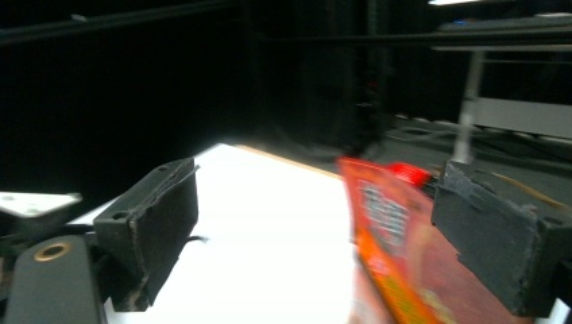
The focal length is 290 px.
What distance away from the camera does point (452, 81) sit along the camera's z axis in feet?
6.383

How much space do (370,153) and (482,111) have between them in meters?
0.654

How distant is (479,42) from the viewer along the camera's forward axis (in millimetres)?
919

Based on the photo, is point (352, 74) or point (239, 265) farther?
point (352, 74)

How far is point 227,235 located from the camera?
0.506m

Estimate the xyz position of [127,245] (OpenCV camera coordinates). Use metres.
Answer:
(-0.036, 0.019, 0.066)

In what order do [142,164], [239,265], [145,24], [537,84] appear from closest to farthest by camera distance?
[239,265], [145,24], [142,164], [537,84]

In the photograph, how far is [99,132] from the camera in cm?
111.3

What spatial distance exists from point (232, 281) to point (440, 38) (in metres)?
1.004

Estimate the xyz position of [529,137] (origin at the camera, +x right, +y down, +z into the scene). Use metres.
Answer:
(1.537, -0.155, 1.831)

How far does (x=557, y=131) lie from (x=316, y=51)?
3.896ft

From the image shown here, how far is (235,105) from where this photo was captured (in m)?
1.688

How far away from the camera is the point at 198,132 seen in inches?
59.34

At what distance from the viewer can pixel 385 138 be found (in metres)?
2.034

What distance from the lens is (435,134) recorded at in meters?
2.013

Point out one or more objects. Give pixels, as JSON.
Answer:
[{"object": "bag", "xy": [393, 223]}]

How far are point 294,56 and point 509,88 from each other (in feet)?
3.921

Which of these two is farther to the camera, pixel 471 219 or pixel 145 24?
pixel 145 24
